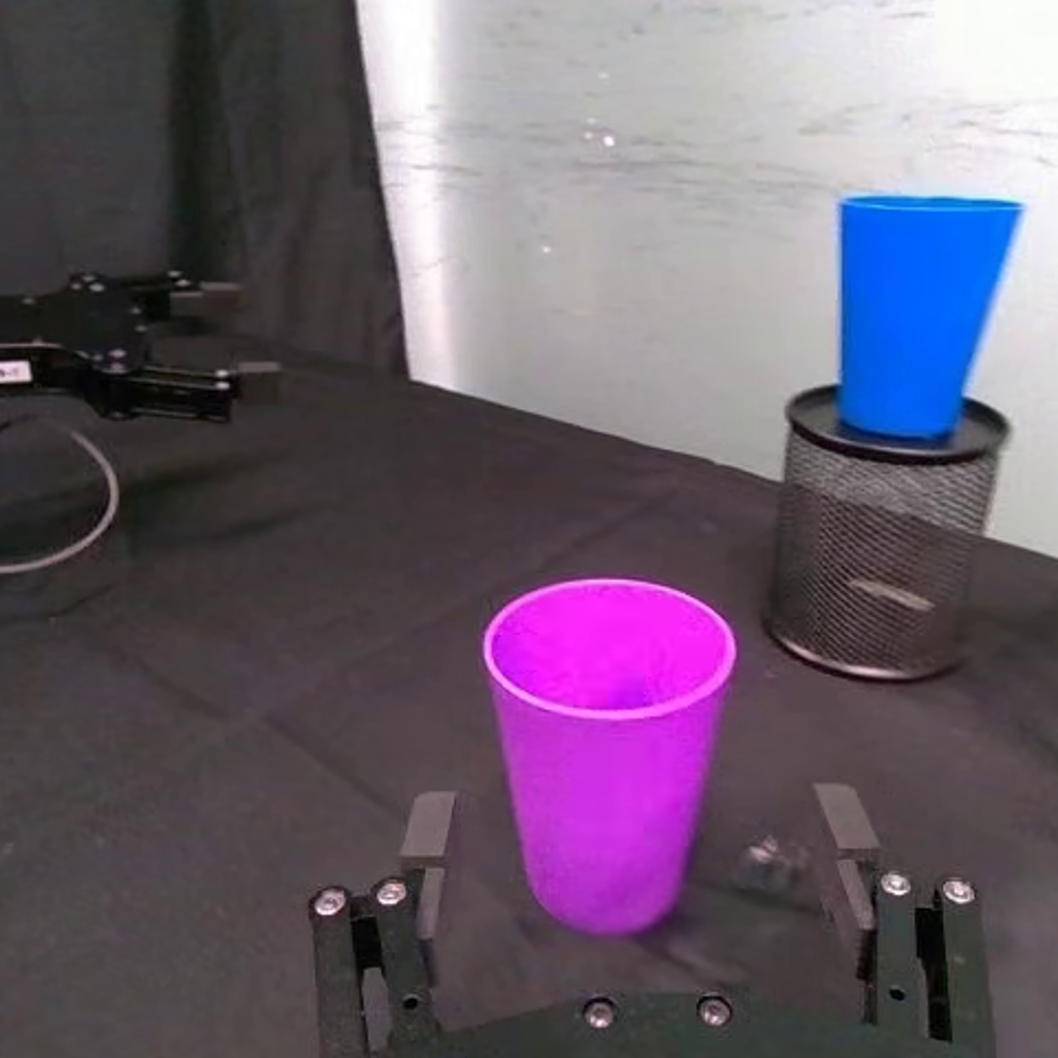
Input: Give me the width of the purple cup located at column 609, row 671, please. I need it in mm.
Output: I'd say 51 mm.
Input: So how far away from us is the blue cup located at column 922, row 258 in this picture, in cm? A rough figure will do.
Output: Estimated at 29 cm.
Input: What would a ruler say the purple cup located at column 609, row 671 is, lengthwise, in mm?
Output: It comes to about 92 mm.
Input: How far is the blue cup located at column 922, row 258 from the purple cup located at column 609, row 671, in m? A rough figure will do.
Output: My estimate is 0.18 m.
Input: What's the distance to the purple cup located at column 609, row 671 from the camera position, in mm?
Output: Depth: 254 mm.
